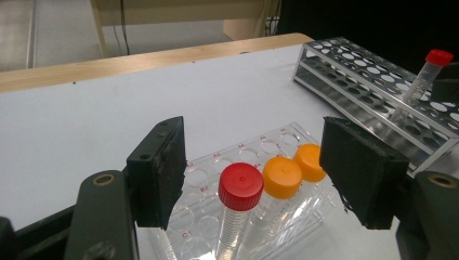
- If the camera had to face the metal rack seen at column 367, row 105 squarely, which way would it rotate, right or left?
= right
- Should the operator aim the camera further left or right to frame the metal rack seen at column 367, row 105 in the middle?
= right
